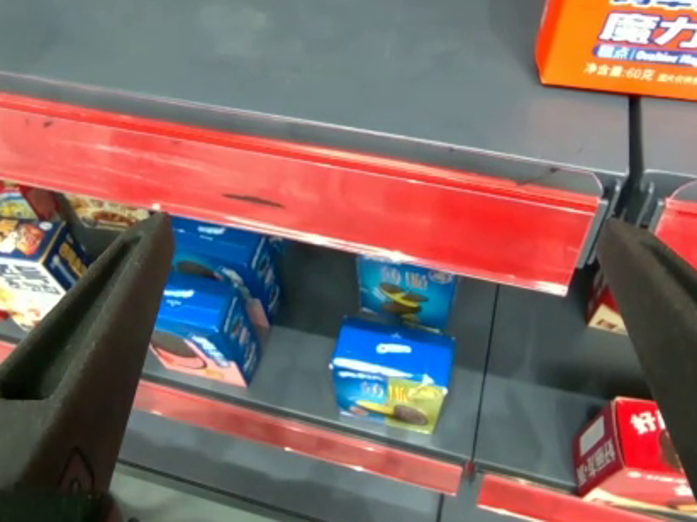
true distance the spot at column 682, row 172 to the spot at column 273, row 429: 49.7cm
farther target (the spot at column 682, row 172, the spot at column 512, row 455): the spot at column 512, row 455
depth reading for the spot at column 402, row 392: 48.6cm
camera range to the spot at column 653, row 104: 20.4cm
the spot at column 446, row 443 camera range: 55.1cm
